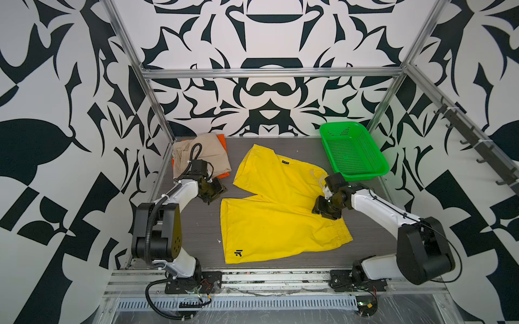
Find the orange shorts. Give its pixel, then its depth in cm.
(185, 140), 115.6 cm
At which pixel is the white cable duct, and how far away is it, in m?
(322, 301), 0.718 m
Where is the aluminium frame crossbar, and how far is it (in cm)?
(279, 73), 95.6 cm
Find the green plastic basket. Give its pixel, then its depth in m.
(353, 154), 1.161 m
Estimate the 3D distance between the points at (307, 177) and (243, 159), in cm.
35.3
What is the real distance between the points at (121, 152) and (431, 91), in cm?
125.2
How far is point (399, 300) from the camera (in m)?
0.72
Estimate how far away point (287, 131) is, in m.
1.25
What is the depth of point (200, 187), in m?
0.70
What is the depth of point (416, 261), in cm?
43.2
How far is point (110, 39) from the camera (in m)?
0.78
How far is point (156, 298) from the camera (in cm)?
71.9
